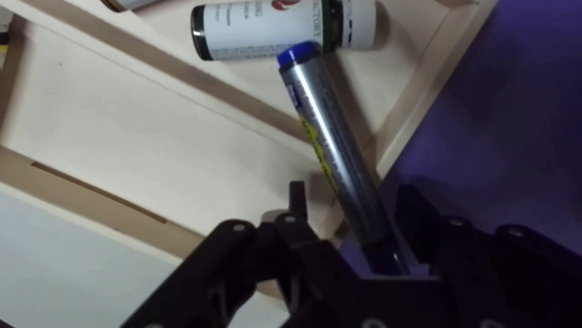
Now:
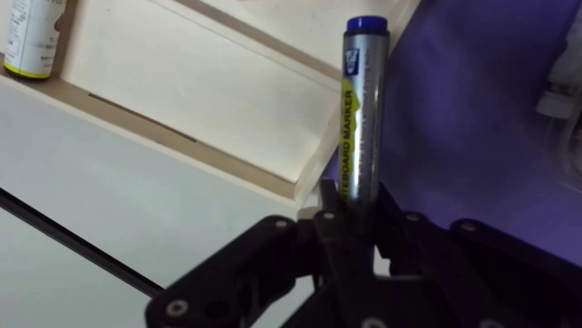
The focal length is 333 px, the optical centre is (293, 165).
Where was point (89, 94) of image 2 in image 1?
[32, 162]
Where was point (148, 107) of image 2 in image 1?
[107, 181]
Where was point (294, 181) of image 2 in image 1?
hidden
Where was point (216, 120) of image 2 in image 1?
[193, 198]
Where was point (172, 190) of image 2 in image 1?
[135, 277]
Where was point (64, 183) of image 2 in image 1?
[0, 267]
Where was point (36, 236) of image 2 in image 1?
out of view
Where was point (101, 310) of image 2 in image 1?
out of view
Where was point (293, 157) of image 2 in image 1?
hidden
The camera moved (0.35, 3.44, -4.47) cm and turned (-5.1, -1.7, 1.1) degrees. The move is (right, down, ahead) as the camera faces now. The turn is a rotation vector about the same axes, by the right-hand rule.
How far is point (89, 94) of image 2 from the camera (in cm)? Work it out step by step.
In image 1: (32, 162)
Lens distortion: small
Without the rotation = (32, 162) rotated by (5.1, 1.7, -1.1) degrees = (46, 137)
Disparity in x = 46 - 89 = -43 px
Pixels from centre = 46 - 293 = -247 px
Depth = (focal length * move right - pixels from centre * move ahead) / disparity = (333 * 0.35 - (-247) * (-4.47)) / (-43) = (116.55 - 1104.09) / (-43) = -987.54 / (-43) = 23.0 cm
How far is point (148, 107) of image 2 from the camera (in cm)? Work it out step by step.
In image 1: (107, 181)
Lens distortion: small
Without the rotation = (107, 181) rotated by (5.1, 1.7, -1.1) degrees = (120, 155)
Disparity in y = 155 - 107 = 48 px
Pixels from centre = 155 - 165 = -10 px
Depth = (focal length * move down - pixels from centre * move ahead) / disparity = (333 * 3.44 - (-10) * (-4.47)) / 48 = (1145.52 - 44.7) / 48 = 1100.82 / 48 = 22.9 cm
